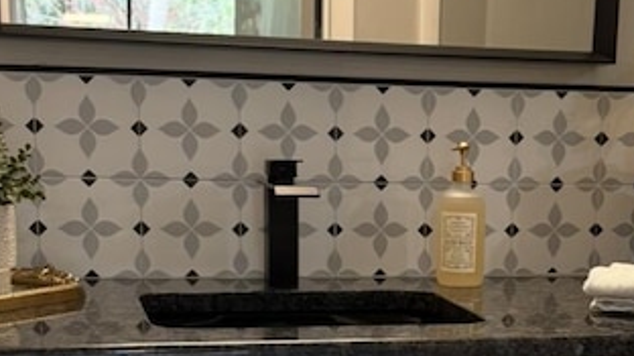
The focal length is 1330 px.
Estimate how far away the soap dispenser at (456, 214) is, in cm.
212.5
